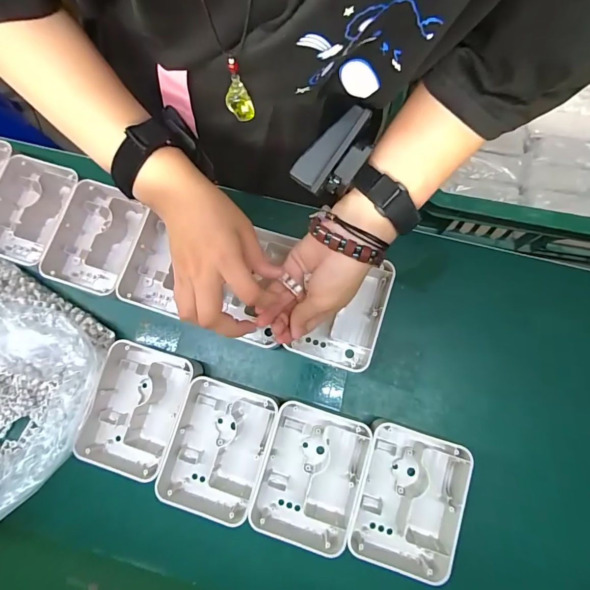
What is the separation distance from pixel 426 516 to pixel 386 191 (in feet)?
1.083

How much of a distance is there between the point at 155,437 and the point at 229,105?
0.349 meters

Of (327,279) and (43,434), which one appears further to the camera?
(43,434)

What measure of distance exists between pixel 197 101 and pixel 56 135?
46.70 inches

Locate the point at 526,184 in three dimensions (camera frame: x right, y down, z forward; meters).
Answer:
(0.316, -0.151, 0.509)

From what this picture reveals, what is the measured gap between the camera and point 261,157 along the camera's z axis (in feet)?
1.232

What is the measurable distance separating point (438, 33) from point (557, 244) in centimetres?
36.4

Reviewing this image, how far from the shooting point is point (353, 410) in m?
0.418

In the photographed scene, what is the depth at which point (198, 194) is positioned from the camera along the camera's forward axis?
28.7cm

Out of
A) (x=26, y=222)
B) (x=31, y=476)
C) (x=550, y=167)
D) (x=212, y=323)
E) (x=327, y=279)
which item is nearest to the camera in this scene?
(x=212, y=323)

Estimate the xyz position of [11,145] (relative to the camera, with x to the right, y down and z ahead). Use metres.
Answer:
(-0.351, -0.185, 0.461)

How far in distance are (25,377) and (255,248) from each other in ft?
0.992

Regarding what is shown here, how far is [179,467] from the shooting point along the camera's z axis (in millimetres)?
405

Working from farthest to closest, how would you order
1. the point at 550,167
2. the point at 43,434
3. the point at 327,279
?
the point at 550,167 → the point at 43,434 → the point at 327,279

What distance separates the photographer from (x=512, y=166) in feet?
1.710

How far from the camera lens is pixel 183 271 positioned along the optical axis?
0.295 m

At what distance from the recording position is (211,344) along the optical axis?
1.454ft

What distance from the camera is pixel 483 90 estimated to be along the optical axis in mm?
260

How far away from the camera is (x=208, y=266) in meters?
0.281

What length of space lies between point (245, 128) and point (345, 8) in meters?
0.188

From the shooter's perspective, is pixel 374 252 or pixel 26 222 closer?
pixel 374 252

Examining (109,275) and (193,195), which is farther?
(109,275)

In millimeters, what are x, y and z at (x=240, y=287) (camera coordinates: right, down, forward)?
(-42, -6, 285)
